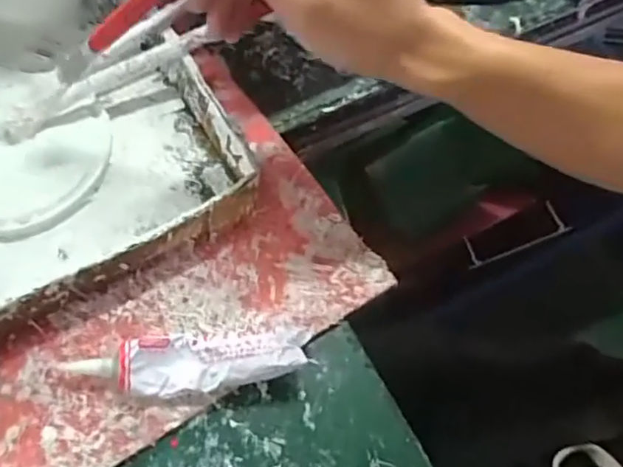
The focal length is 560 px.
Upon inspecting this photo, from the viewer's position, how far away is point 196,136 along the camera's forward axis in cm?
37.4

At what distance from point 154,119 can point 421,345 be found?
34.8 cm

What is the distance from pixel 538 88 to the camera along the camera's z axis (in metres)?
0.294

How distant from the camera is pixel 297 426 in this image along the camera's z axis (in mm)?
303

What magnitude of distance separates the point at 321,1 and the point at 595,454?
0.390 metres

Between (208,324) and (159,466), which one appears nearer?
(159,466)

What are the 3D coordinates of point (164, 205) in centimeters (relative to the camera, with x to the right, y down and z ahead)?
(-9.2, -1.7, 34.4)

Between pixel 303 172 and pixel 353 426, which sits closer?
pixel 353 426

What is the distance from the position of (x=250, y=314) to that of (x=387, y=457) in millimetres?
103

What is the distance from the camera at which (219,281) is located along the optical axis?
1.084ft

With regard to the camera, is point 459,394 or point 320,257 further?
point 459,394

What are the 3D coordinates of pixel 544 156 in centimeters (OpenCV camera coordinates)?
(13.1, -4.4, 33.9)

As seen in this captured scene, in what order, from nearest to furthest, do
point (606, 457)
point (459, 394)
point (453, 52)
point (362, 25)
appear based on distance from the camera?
1. point (362, 25)
2. point (453, 52)
3. point (606, 457)
4. point (459, 394)

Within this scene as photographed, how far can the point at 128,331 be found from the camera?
1.026ft

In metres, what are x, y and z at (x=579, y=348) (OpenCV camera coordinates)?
(0.276, 0.120, 0.630)

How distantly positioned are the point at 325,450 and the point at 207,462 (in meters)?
0.062

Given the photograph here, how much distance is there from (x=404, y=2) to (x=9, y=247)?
26.1cm

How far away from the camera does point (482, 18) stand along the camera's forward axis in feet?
1.511

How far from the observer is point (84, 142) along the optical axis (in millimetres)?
356

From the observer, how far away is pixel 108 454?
0.922ft

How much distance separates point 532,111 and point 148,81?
25.0 centimetres

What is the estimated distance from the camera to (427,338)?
0.590 meters

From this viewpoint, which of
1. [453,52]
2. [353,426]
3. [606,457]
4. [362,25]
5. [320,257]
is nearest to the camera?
[362,25]
